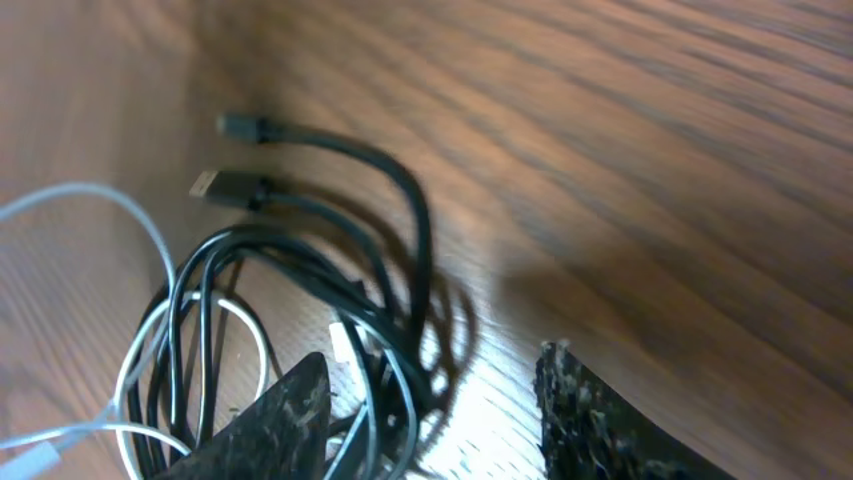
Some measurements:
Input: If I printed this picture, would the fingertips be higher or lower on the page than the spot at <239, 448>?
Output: higher
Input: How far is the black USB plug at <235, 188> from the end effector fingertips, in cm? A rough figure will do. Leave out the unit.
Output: 13
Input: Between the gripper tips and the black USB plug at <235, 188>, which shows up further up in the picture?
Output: the black USB plug at <235, 188>
